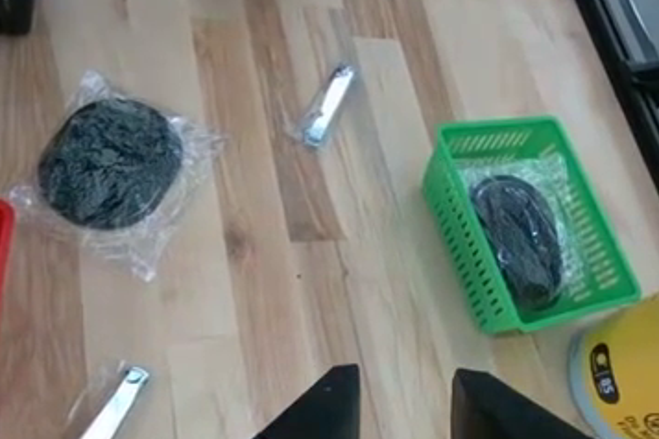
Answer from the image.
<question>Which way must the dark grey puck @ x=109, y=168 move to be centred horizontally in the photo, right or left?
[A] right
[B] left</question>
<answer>[A] right</answer>
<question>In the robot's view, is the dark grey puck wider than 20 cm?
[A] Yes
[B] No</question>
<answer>[B] No</answer>
